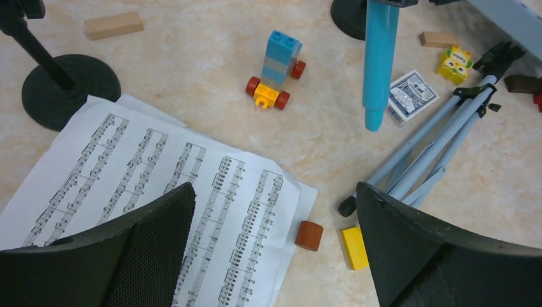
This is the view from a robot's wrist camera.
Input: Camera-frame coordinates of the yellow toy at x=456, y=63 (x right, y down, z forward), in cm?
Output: 32.4, -16.1, 48.9
